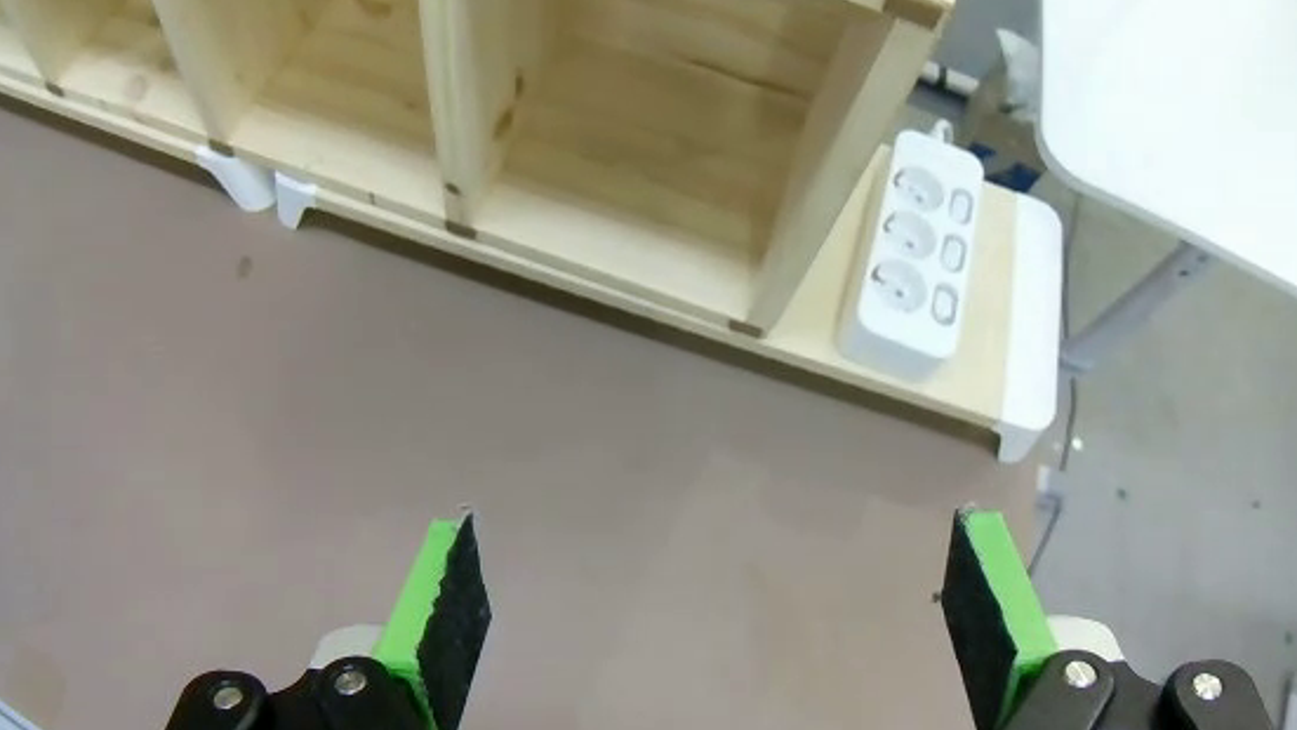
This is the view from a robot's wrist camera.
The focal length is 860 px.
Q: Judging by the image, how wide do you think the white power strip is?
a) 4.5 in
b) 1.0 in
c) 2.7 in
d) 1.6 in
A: c)
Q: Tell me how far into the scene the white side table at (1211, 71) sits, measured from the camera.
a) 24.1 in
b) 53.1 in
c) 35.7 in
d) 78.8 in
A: c)
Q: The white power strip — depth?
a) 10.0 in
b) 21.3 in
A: b)
